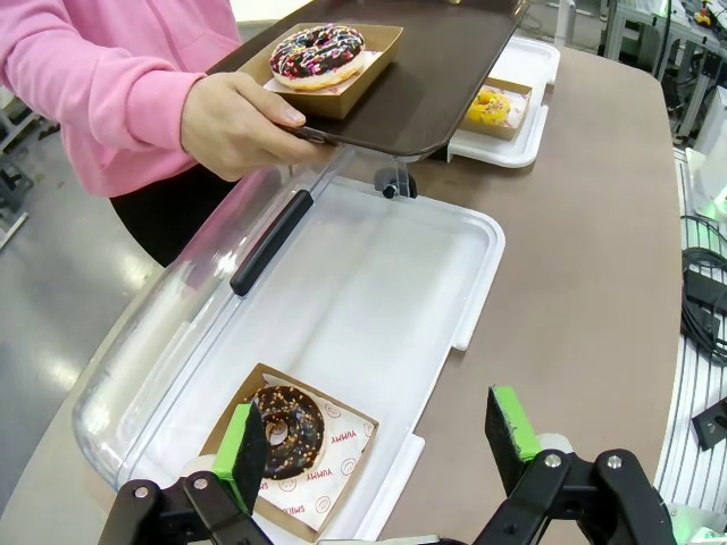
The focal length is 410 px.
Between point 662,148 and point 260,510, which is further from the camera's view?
point 662,148

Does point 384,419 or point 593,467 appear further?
point 384,419

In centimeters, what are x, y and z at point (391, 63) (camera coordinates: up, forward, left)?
(22.5, 39.0, -3.0)

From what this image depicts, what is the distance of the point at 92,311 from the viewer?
1.66m

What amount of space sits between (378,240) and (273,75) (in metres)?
0.24

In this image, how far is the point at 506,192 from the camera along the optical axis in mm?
543

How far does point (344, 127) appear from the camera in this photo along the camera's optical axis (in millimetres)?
337

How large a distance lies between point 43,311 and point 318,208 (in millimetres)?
1996

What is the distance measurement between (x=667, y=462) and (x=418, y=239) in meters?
0.49

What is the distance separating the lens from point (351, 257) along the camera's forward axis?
0.51 metres

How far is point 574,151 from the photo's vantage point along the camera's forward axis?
579 mm

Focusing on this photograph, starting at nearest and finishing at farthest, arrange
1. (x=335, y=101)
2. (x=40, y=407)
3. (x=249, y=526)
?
1. (x=249, y=526)
2. (x=335, y=101)
3. (x=40, y=407)

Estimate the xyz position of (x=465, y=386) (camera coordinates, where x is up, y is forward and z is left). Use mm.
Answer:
(-112, 405, -106)

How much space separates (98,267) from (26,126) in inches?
123.49

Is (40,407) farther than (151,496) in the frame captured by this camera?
Yes

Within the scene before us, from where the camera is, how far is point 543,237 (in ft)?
1.62

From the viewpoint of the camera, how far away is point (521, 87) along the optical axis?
2.106 feet

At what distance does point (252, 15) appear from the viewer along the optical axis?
114.9cm

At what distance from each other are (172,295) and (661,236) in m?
0.60

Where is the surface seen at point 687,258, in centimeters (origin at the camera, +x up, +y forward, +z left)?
(3.7, 59.7, -60.7)

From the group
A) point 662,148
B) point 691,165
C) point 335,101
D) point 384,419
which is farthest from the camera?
point 691,165

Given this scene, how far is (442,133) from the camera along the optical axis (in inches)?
12.29

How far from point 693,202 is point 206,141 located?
3.004 ft
